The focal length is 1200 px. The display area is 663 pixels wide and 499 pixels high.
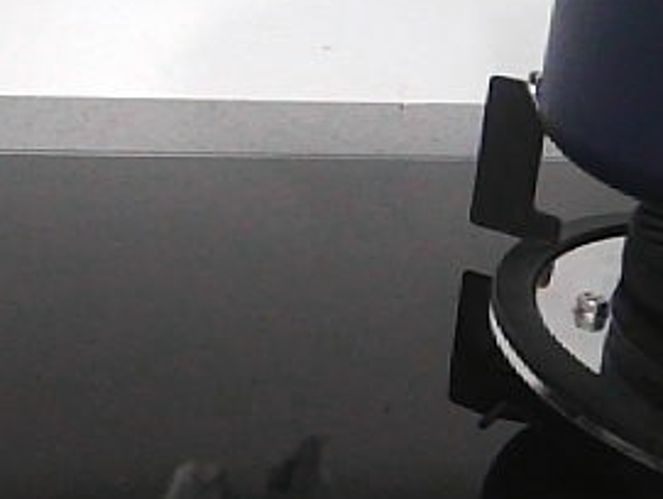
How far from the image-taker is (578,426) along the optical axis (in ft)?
1.003

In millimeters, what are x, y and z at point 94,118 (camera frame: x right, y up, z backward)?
(-103, 57, -513)

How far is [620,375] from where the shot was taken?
310mm

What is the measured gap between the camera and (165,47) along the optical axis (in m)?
0.545

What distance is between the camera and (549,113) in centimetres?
30.7

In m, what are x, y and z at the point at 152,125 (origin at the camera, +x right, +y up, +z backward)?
(-0.077, 0.053, -0.508)

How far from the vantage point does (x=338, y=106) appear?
0.556 meters

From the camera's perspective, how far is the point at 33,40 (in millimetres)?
531

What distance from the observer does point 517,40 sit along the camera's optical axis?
58.1cm

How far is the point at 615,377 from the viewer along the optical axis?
0.309 meters

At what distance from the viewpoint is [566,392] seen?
0.989ft

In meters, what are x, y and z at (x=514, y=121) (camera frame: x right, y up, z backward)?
(0.055, 0.039, -0.363)
